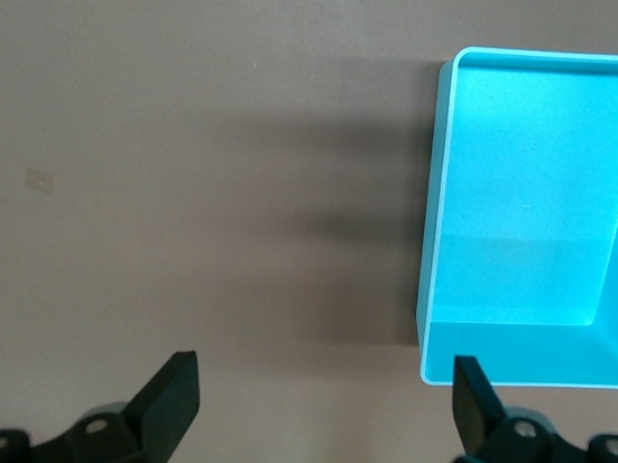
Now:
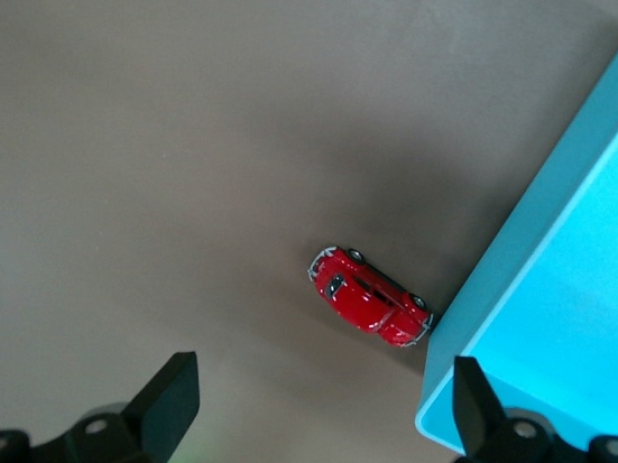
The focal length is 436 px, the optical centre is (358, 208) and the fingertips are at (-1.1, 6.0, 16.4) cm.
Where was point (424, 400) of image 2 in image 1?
[421, 358]
